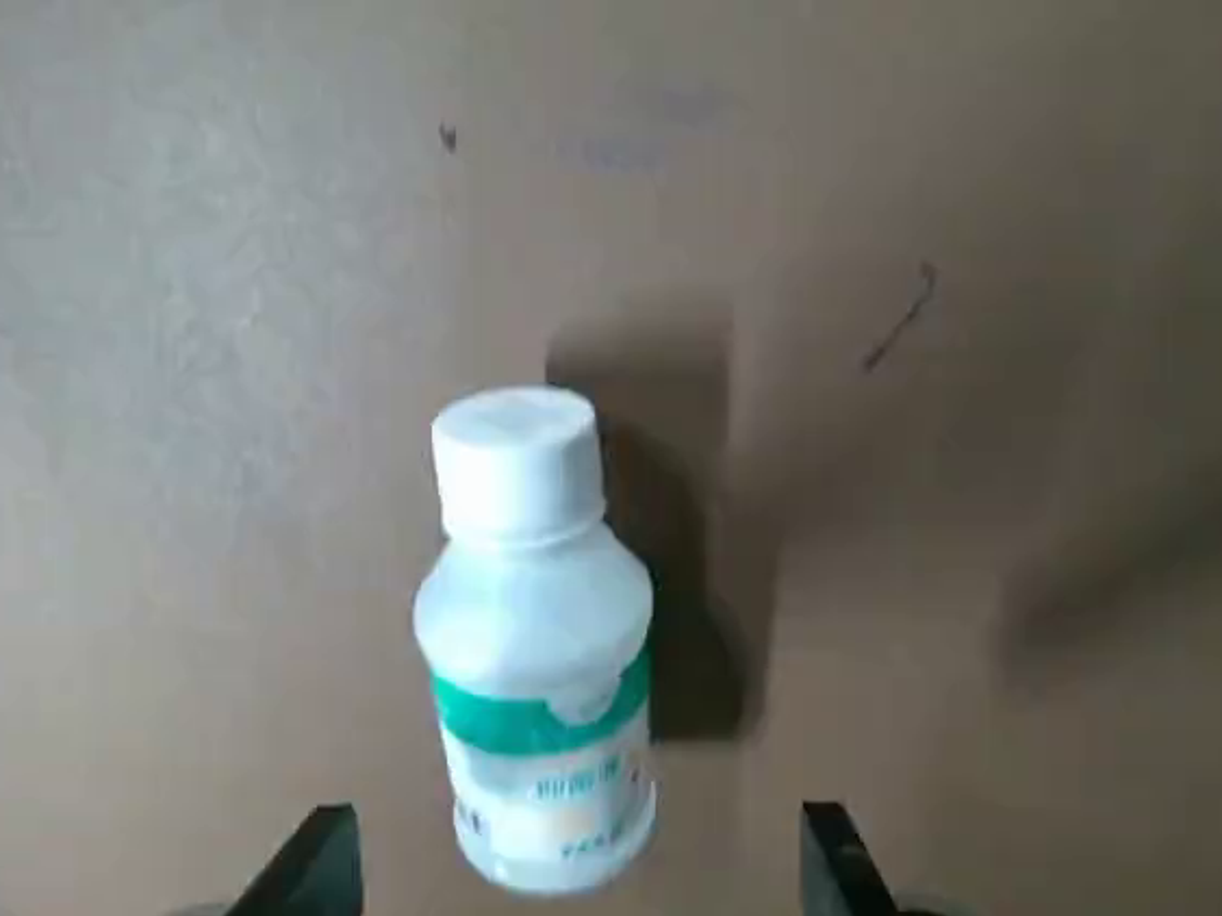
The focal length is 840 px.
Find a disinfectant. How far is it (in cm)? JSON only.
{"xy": [539, 654], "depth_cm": 14.8}
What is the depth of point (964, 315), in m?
0.144
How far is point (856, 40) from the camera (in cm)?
12.8
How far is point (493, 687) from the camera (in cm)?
15.0
